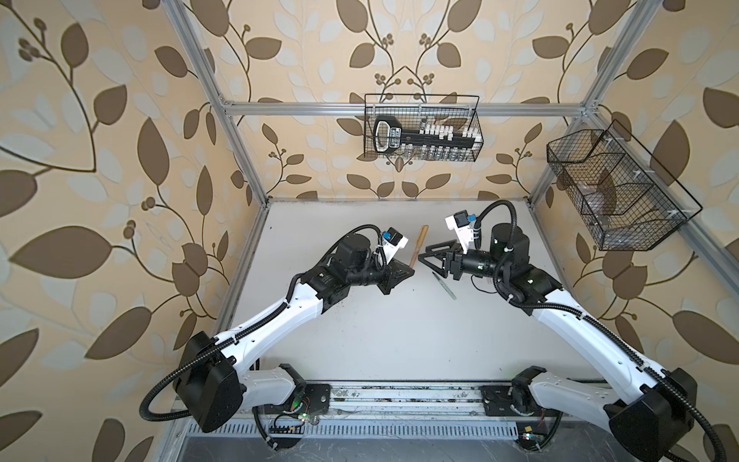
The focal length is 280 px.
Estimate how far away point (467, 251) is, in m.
0.64
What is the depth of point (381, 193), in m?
1.24
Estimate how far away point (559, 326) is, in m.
0.49
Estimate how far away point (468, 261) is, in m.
0.62
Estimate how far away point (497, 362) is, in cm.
83.3
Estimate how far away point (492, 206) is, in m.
0.57
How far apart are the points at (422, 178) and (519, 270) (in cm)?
68.4
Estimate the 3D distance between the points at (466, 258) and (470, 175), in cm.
63.2
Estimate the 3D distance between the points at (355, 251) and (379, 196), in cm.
70.4
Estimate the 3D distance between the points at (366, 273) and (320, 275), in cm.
11.0
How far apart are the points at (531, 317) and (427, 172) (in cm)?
74.0
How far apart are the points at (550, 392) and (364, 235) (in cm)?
50.6
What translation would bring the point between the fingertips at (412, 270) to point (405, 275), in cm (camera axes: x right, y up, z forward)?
-1.8, -1.0, -1.7
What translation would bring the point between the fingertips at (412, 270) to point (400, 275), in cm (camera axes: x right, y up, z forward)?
-3.1, -1.0, -0.6
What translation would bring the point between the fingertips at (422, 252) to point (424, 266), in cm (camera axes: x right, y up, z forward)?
0.0, -3.1, -3.8
